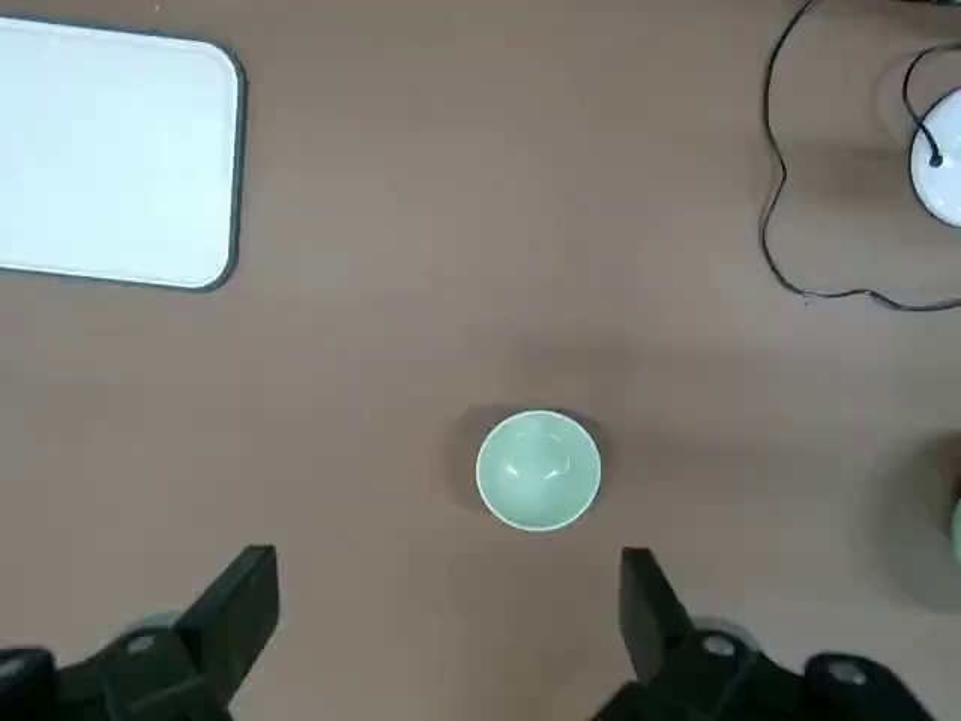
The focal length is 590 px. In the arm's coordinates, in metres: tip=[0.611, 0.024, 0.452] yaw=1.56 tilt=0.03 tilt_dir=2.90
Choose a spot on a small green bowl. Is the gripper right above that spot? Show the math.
Small green bowl: pixel (538, 461)
Going straight down, the gripper lands at: (479, 376)
Offset right in the picture ~ 0.060 m
Offset up in the picture ~ -0.087 m
Picture right, in the arm's axes = (cos(yaw), sin(yaw)) = (cos(1.56), sin(1.56)) = (0.011, 1.000)
Picture up, in the arm's axes = (-sin(yaw), cos(yaw)) = (-1.000, 0.011)
Move = offset right * picture right + offset up * picture up = 0.060 * (0.011, 1.000) + (-0.087) * (-1.000, 0.011) = (0.088, 0.059) m
Goal = tip + move = (0.611, 0.024) + (0.088, 0.059) = (0.699, 0.083) m
Distance to move = sqrt(0.088**2 + 0.059**2) = 0.106 m
Lined up (within 0.02 m)? 0.106 >= 0.02, so no
